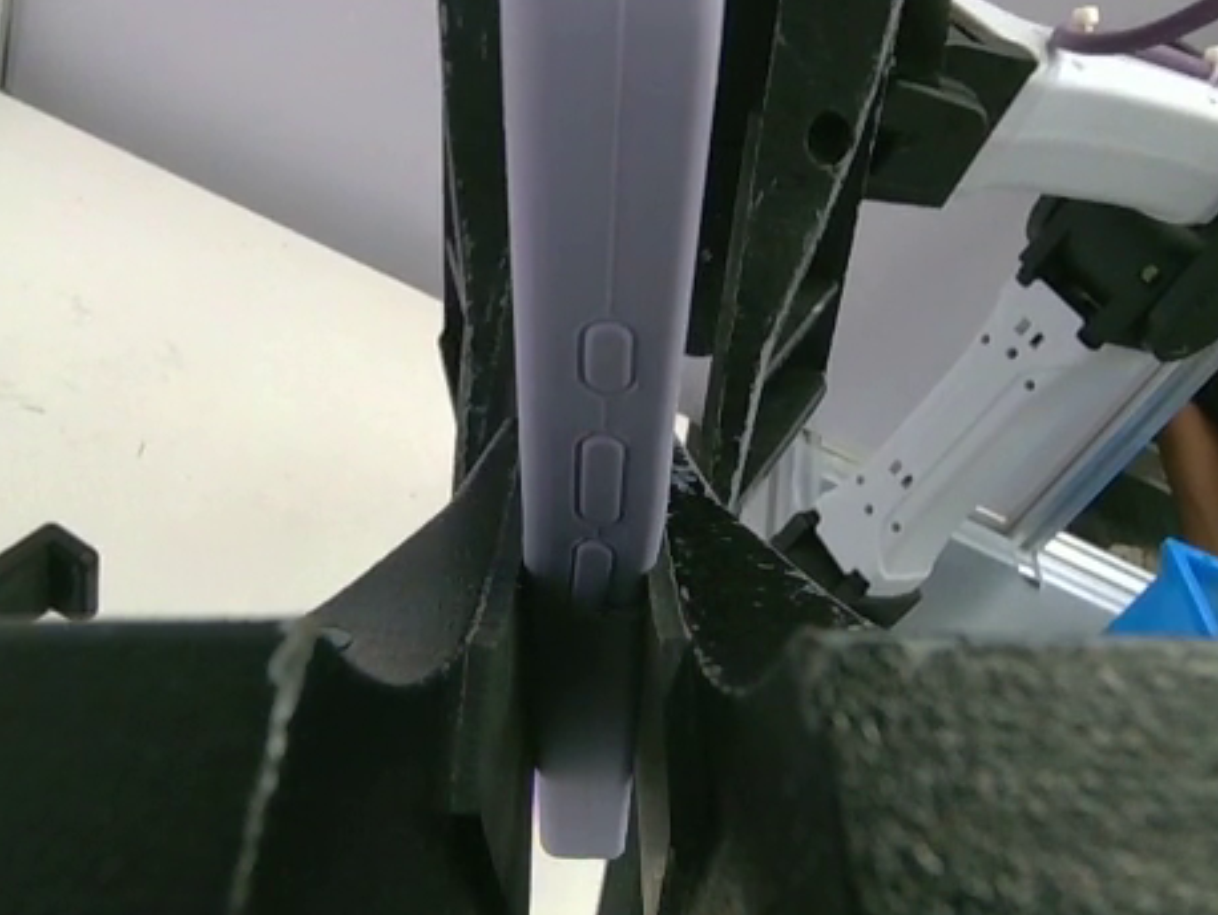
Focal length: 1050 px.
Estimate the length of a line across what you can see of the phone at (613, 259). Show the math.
Physical size ≈ 1.3 cm
Edges: (511, 257), (692, 262)
Apparent size = √((692 - 511)² + (262 - 257)²) = 181 px
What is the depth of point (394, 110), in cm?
87.8
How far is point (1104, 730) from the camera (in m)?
0.032
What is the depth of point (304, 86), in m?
0.881
